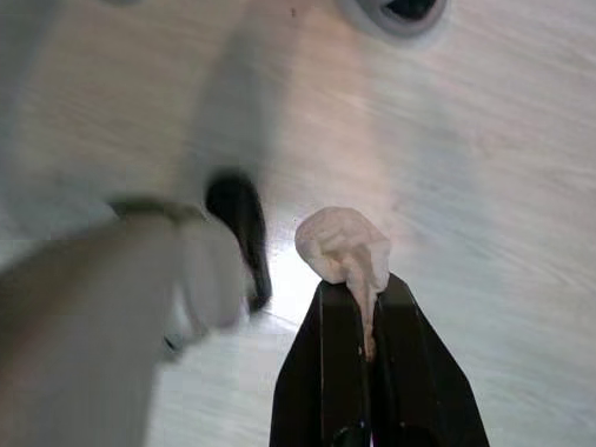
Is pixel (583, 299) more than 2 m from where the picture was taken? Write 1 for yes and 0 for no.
0

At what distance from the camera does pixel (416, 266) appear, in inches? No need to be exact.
about 26 in

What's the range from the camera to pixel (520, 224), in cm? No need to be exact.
about 65 cm

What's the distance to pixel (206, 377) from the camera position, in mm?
about 697 mm

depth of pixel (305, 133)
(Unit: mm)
about 620 mm

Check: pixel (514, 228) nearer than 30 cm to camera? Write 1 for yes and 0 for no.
0

